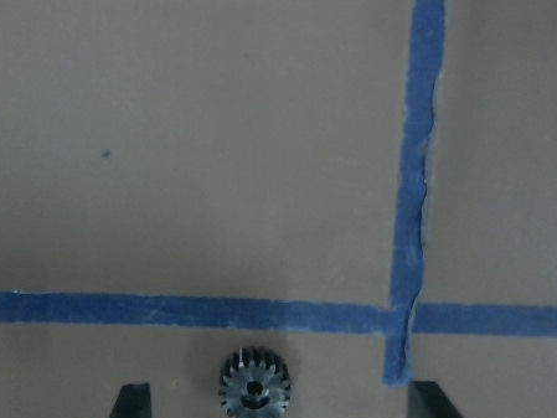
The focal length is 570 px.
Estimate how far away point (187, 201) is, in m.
0.175
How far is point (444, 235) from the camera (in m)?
0.175
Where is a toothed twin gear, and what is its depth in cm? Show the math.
Position in the image: (256, 381)
Edges: (221, 386), (289, 386)
Apparent span = 289 - 221 = 68 px
Actual span ≈ 2.1 cm
Distance = focal length × actual span / apparent span = 570 × 2.1 / 68 = 17.6 cm
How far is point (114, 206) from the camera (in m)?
0.175
